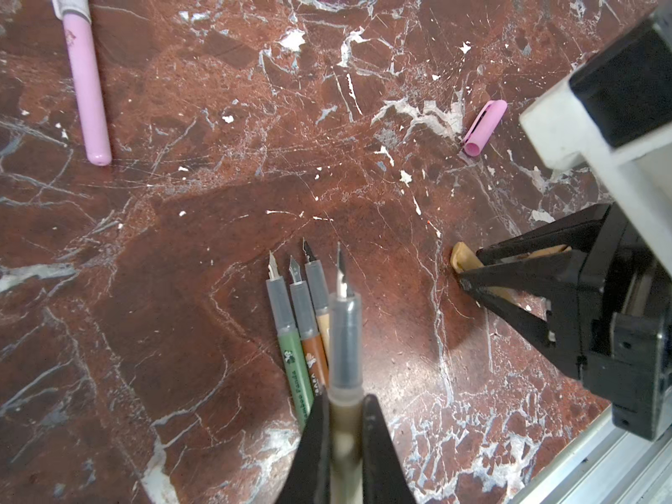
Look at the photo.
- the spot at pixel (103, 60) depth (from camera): 6.8 inches.
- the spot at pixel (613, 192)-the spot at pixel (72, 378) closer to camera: The spot at pixel (613, 192).
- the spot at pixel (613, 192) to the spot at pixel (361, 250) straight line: 5.0 inches.
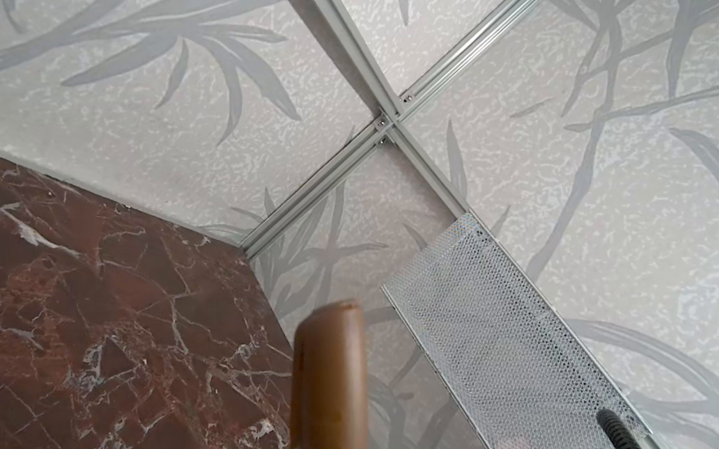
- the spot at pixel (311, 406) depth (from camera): 3.6 inches.
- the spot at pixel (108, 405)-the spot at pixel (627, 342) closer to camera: The spot at pixel (108, 405).
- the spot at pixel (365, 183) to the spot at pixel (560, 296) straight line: 15.3 inches.
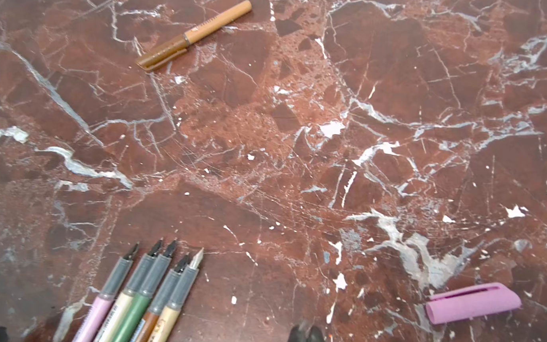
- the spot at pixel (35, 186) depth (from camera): 11.5 inches.
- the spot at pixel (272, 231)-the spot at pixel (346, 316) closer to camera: The spot at pixel (346, 316).
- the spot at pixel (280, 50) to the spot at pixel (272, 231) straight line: 7.1 inches.
